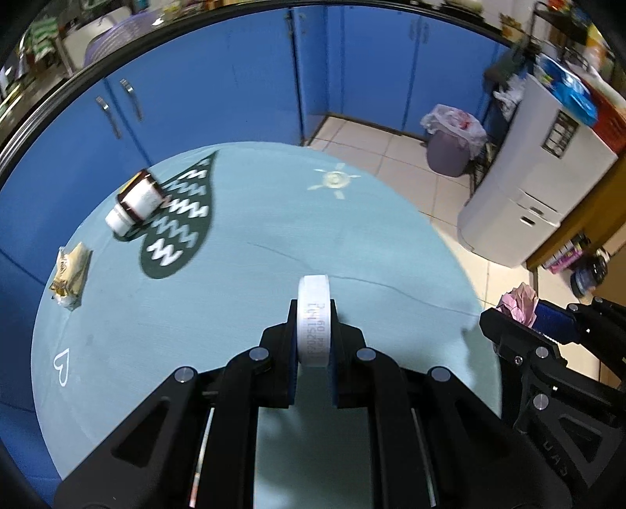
Quick sanity check: the flat white round lid at (313, 313) more than 4 centimetres out from the camera?
1: No
2: Yes
2
camera to the white cap at (119, 221) distance pls
1: 10.4 centimetres
2: 5.8 centimetres
3: 18.6 centimetres
3
Length of the straight line joining the flat white round lid at (313, 313) and the pale teal cloth at (274, 235)?
1: 12.2 centimetres
2: 19.2 centimetres
1
